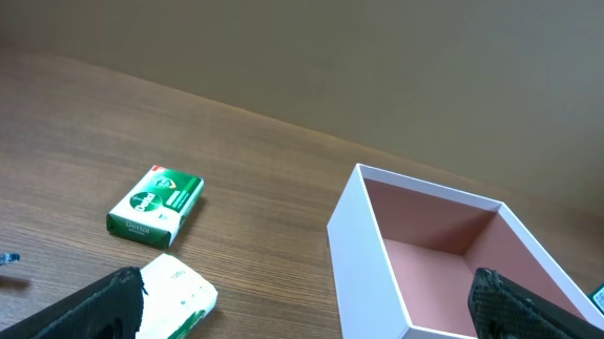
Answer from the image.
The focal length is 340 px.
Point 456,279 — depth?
39.6 centimeters
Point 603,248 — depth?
59.9 centimeters
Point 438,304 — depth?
35.2 centimeters
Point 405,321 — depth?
20.5 centimeters
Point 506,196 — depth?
65.9 centimeters
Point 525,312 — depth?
7.1 centimeters
